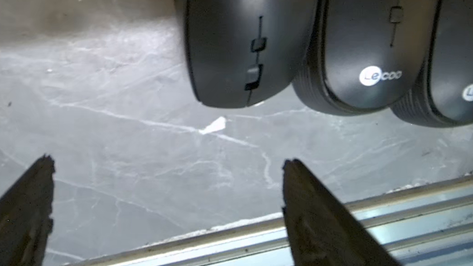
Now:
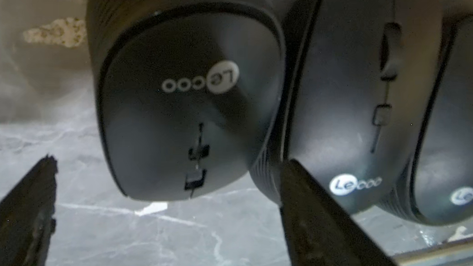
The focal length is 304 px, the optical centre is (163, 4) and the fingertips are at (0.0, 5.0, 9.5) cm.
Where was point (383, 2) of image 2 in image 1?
out of view
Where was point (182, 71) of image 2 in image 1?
out of view
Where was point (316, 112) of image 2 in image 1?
[344, 13]
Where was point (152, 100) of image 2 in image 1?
out of view
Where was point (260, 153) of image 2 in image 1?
[301, 61]
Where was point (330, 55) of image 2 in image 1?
out of view
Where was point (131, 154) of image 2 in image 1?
[206, 53]
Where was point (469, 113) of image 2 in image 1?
[469, 19]
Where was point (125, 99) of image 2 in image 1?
out of view
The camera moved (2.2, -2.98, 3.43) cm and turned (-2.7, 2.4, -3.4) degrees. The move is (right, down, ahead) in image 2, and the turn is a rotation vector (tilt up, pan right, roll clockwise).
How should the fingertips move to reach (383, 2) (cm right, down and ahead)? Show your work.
Match in image 1: out of view, so can't triangulate
Estimated depth ≈ 9.7 cm
Right of the camera = (x - centre x) * depth / focal length = (383 - 163) * 9.7 / 304 = 7.0 cm
Down from the camera = (y - centre y) * depth / focal length = (2 - 4) * 9.7 / 304 = -0.1 cm
Offset = (right, down, depth) - fingertips = (7.0, -0.1, 9.7) - (0.0, 5.0, 9.5) = (7.0, -5.1, 0.2) cm
Between the fingers? no
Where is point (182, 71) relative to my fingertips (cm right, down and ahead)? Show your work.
Match in image 1: out of view, so can't triangulate
Estimated depth ≈ 7.7 cm
Right of the camera = (x - centre x) * depth / focal length = (182 - 163) * 7.7 / 304 = 0.5 cm
Down from the camera = (y - centre y) * depth / focal length = (71 - 4) * 7.7 / 304 = 1.7 cm
Offset = (right, down, depth) - fingertips = (0.5, 1.7, 7.7) - (0.0, 5.0, 9.5) = (0.5, -3.3, -1.8) cm
Between the fingers? no
